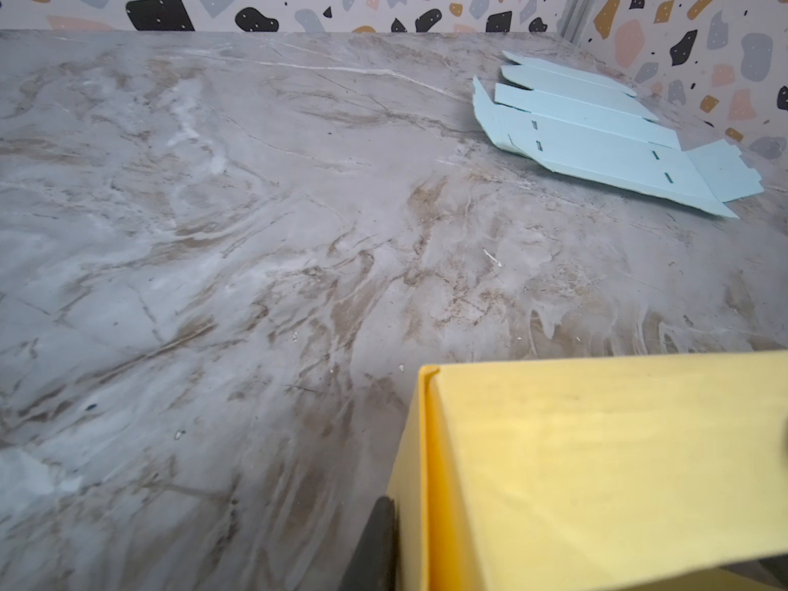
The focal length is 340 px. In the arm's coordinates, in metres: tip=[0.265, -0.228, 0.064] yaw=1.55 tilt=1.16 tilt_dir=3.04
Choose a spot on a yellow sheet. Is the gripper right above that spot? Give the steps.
Yellow sheet: at (607, 473)
Spot straight below the gripper: (413, 522)
Error right in the image ≈ 0.035 m
Error up in the image ≈ 0.002 m
Image right, in the arm's axes = (cos(yaw), sin(yaw)) = (cos(1.55), sin(1.55)) = (0.021, 1.000)
Image up, in the arm's axes = (-sin(yaw), cos(yaw)) = (-1.000, 0.021)
Move = error right * image right + error up * image up = 0.035 * (0.021, 1.000) + 0.002 * (-1.000, 0.021) = (-0.001, 0.035) m
New position = tip + move = (0.265, -0.228) + (-0.001, 0.035) = (0.264, -0.193) m
Distance to move = sqrt((-0.001)^2 + 0.035^2) = 0.035 m
Lined up (within 0.02 m)? 0.035 >= 0.02, so no
